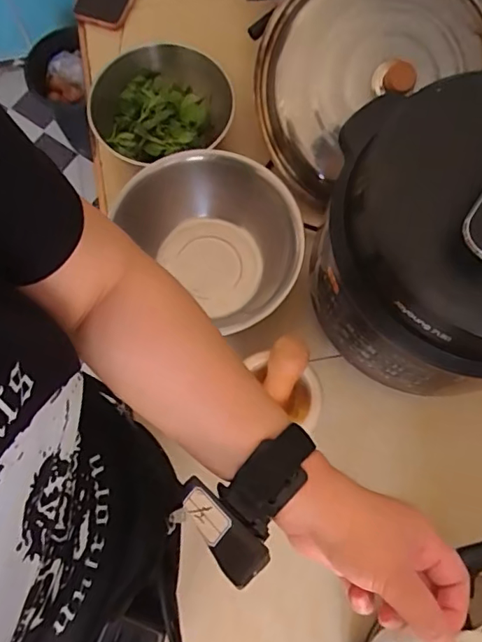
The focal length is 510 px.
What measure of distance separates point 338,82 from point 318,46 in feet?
0.189

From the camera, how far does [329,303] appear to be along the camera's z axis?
0.534 meters

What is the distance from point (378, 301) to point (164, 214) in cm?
34.1

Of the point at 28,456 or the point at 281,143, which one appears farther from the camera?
the point at 281,143

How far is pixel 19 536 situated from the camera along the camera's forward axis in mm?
258

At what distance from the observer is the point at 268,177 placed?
621 mm

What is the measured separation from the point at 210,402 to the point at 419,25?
1.897 ft

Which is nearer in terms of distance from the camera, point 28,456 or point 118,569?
point 28,456

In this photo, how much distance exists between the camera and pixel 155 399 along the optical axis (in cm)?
33.4

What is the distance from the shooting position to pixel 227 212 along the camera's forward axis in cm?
67.1

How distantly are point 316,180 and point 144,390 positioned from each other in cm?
45.3

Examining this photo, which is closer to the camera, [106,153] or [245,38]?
[106,153]

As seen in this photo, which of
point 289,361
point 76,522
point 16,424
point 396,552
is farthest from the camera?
point 289,361

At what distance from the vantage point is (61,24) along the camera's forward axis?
1208 mm

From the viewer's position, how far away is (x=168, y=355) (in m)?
0.333

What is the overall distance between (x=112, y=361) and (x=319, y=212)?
17.39 inches

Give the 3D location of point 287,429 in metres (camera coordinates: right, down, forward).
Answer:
(0.030, 0.070, 0.333)

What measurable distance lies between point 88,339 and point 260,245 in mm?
386

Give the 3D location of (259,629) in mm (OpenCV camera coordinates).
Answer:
(20, 330, 554)

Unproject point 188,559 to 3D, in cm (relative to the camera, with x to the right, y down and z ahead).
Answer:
(-5.8, 26.2, 56.5)

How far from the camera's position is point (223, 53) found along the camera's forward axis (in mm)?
807

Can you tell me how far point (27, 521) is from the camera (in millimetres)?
263

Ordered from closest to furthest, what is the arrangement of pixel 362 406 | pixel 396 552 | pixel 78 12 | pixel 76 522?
1. pixel 396 552
2. pixel 76 522
3. pixel 362 406
4. pixel 78 12
